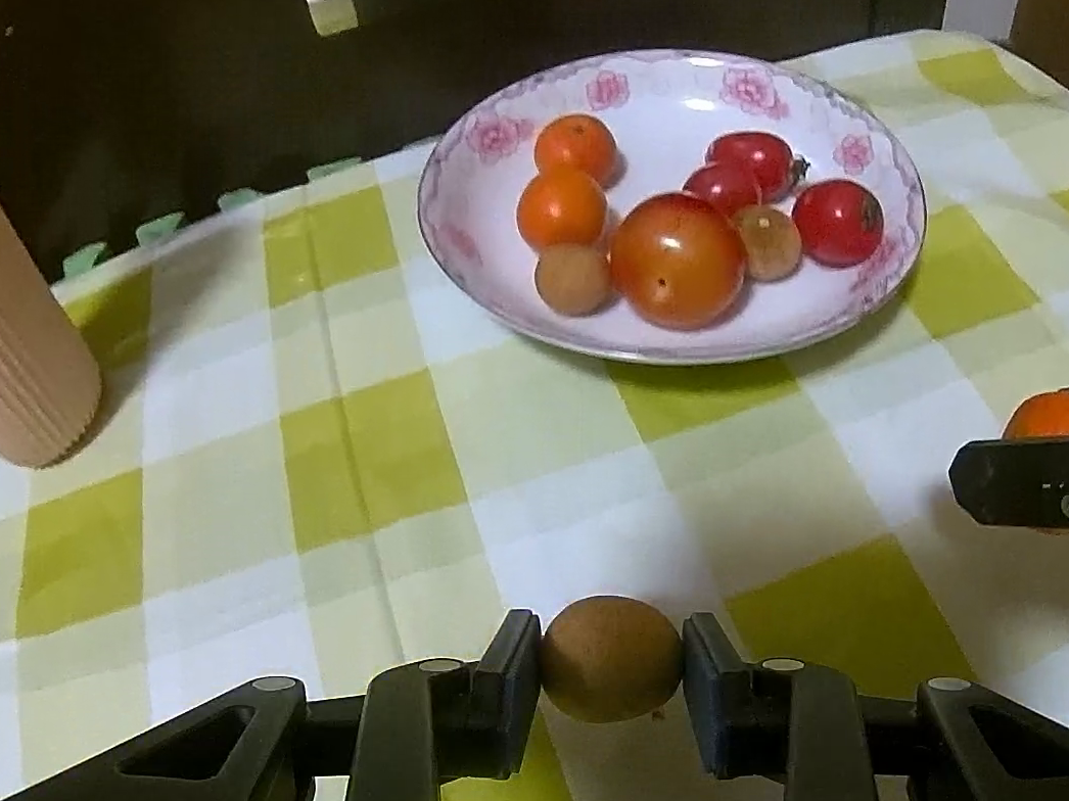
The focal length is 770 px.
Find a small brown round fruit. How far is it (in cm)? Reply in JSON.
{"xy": [611, 657], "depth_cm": 14.2}
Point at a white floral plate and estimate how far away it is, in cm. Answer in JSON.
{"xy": [828, 101], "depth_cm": 29.1}
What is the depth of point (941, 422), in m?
0.240
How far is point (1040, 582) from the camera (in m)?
0.207
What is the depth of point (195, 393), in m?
0.257
